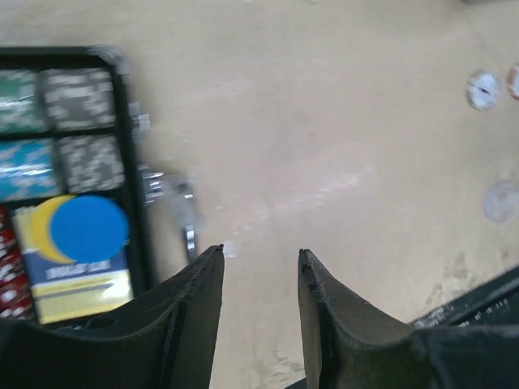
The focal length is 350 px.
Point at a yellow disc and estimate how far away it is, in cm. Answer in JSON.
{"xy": [45, 210], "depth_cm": 23.8}
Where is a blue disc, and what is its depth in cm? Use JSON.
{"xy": [88, 226], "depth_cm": 24.3}
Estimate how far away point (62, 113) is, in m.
0.22
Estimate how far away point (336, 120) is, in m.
0.33
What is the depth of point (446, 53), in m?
0.35
